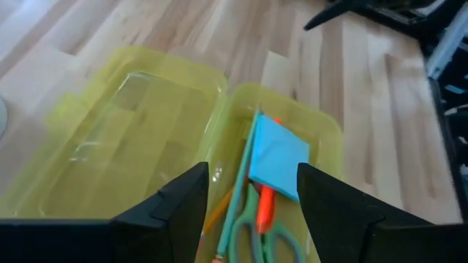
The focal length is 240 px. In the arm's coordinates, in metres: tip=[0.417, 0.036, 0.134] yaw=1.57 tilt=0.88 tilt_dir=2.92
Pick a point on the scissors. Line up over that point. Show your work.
Scissors: pixel (264, 243)
Spot straight below the gripper: (210, 221)
Offset right in the picture ≈ 0.053 m
Offset up in the picture ≈ -0.019 m
Picture right, in the arm's axes = (cos(yaw), sin(yaw)) = (cos(1.57), sin(1.57)) = (0.001, 1.000)
Picture up, in the arm's axes = (-sin(yaw), cos(yaw)) = (-1.000, 0.001)
Move = offset right * picture right + offset up * picture up = 0.053 * (0.001, 1.000) + (-0.019) * (-1.000, 0.001) = (0.019, 0.053) m
New position = tip + move = (0.417, 0.036) + (0.019, 0.053) = (0.436, 0.089) m
Length of the move = sqrt(0.019^2 + 0.053^2) = 0.056 m
Lined up before moving (within 0.02 m)? 0.056 >= 0.02, so no
